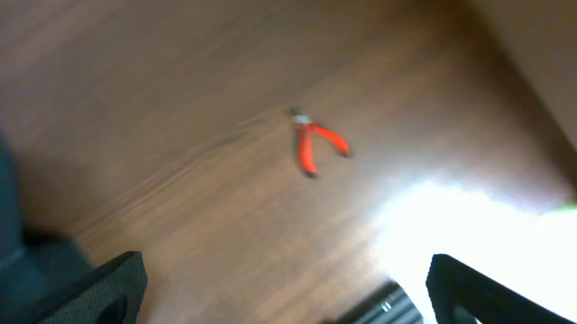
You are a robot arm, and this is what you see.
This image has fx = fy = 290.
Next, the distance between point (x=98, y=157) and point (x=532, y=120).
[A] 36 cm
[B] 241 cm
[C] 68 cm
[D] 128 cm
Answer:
C
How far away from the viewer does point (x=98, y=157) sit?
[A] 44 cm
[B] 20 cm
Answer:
A
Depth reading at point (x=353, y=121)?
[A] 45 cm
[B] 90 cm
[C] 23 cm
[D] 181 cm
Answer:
A
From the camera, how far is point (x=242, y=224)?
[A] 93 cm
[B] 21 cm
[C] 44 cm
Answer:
C
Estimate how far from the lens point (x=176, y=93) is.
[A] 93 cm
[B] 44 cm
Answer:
B
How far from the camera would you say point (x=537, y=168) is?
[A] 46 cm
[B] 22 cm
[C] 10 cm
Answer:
A
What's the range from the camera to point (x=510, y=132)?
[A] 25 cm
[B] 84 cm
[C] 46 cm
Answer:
C
